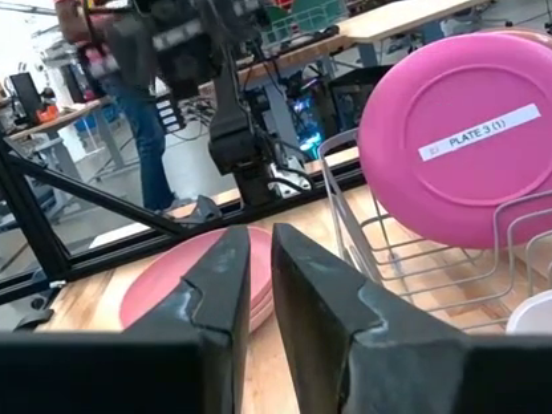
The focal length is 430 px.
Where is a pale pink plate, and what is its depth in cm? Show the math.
Location: (482, 134)
Edges: (426, 46), (519, 198)
Span in pixels = √((519 - 426)² + (198 - 46)²) = 178 px
Real span ≈ 14.9 cm
Depth = focal length × real span / span in pixels = 430 × 14.9 / 178 = 36.0 cm
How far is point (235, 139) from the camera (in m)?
0.644
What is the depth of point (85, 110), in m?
3.653
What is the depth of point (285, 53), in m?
2.153
